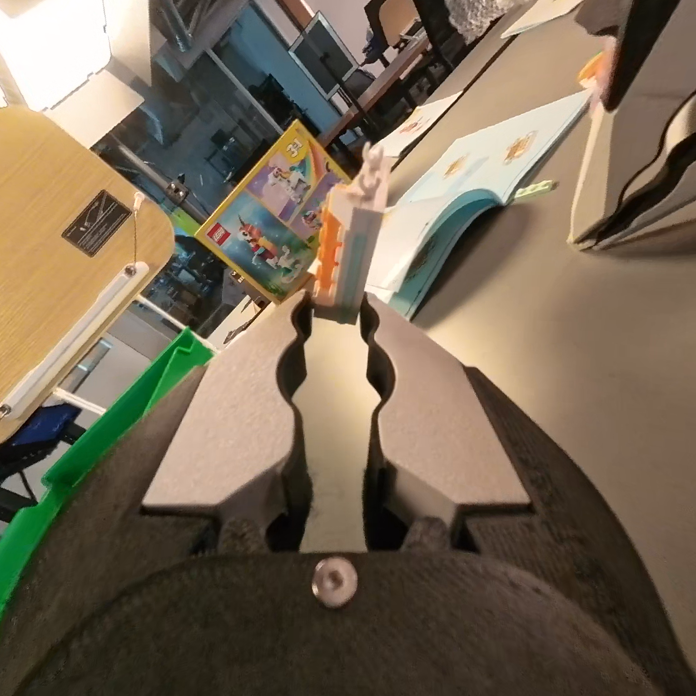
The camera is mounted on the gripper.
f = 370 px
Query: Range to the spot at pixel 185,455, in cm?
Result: 7.2
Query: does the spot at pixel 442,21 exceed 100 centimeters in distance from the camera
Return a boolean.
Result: True
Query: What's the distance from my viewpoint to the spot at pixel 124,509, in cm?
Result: 6.3
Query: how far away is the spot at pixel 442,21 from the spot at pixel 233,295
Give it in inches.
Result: 76.5
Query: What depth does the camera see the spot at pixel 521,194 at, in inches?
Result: 10.1
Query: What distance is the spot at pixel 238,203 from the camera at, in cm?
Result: 43.6
